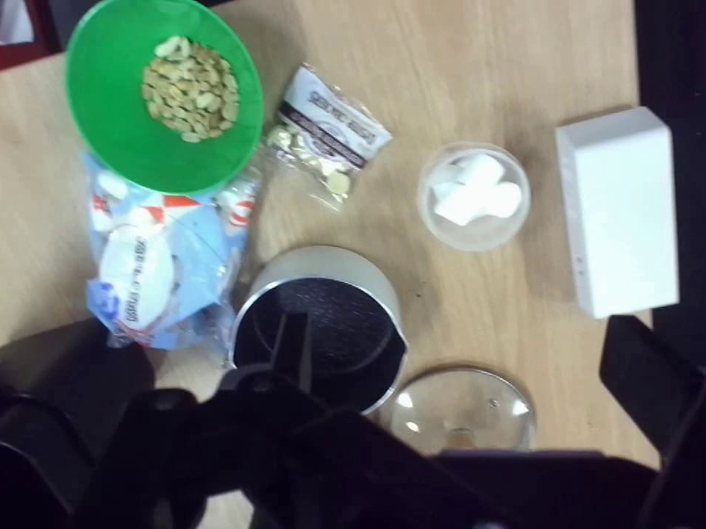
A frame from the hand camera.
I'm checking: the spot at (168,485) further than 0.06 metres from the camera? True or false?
True.
